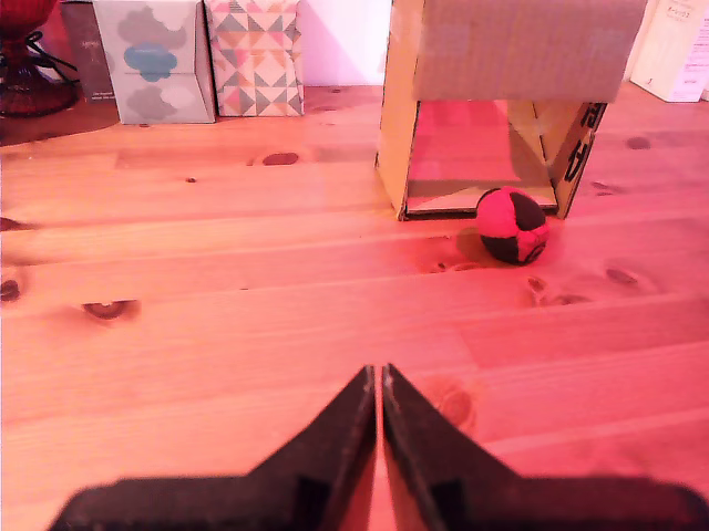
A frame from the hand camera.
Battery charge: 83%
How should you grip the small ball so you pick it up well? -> Gently, around its middle.
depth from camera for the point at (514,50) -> 352 mm
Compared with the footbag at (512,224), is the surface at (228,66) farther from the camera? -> Yes
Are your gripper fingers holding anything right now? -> No, there's nothing between my gripper fingers.
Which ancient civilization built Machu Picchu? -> Machu Picchu was built by the Inca in the 15th century.
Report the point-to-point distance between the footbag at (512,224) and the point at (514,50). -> 122 mm
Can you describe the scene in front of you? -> I'm looking at a wooden surface with visible knots, lit with a strong reddish tint. An open cardboard structure stands toward the back with a two-tone ball in front of it, and several patterned or plain boxes are lined up along the rear. My dark gripper fingers show at the bottom of the view.
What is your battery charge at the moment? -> My battery charge is at 83%.
